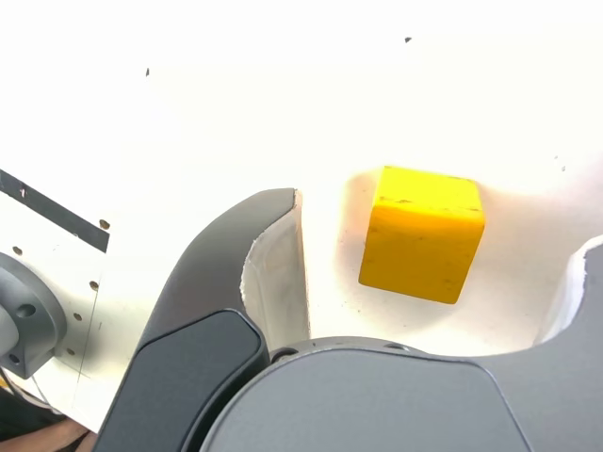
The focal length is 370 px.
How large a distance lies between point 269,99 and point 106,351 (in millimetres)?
276

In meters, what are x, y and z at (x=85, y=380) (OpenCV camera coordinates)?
(-0.211, 0.153, 0.361)

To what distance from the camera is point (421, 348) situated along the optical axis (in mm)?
218

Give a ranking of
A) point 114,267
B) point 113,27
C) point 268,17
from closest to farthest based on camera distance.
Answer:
point 268,17 < point 113,27 < point 114,267

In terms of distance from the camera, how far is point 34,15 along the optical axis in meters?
0.19

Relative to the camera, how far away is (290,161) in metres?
0.18

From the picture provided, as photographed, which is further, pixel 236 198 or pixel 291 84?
pixel 236 198

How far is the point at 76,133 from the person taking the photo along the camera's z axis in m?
0.21

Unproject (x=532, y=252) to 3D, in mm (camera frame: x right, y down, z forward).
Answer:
(110, 12, 171)

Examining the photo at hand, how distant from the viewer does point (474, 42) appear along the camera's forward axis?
13.9 cm

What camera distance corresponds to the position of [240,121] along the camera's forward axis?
0.596 ft

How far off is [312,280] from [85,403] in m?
0.33

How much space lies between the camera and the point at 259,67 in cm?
16.7

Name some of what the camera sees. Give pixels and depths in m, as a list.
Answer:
- yellow cube (422,234): 0.141 m

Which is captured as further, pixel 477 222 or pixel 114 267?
pixel 114 267

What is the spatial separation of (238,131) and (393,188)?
3.28 inches

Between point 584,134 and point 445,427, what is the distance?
0.479ft

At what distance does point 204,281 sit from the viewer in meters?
0.08
